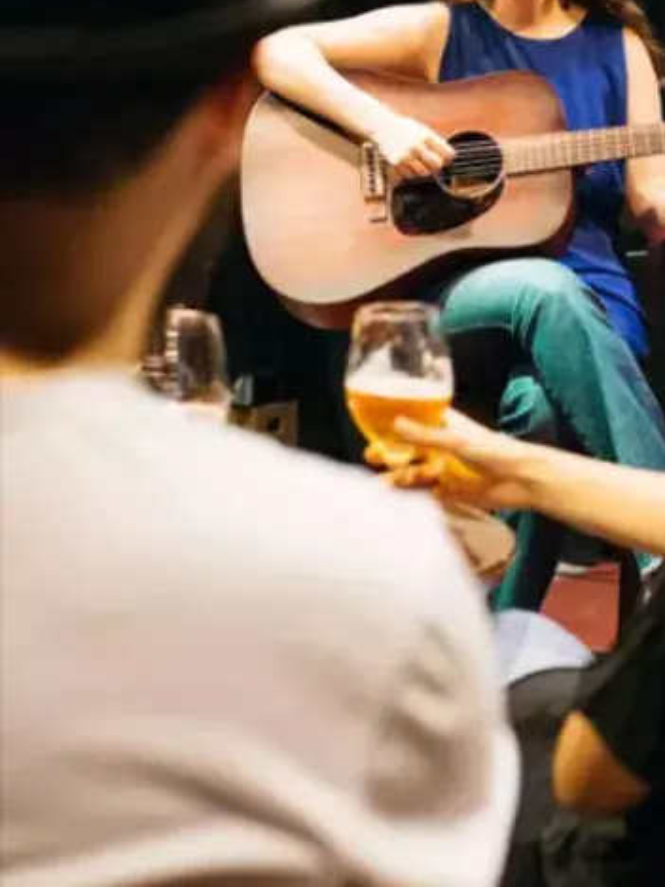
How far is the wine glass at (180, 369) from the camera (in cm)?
133.1
